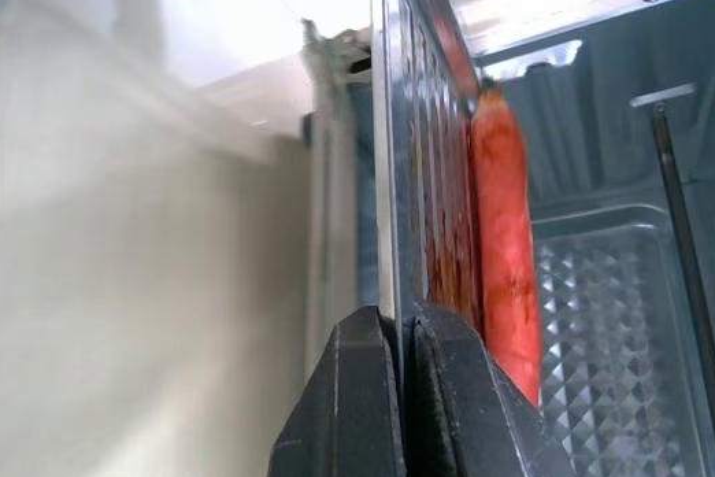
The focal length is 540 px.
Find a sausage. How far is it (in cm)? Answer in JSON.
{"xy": [512, 329], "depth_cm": 15.1}
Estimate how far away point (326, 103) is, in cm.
23.1
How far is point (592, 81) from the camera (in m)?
0.233
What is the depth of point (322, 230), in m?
0.210
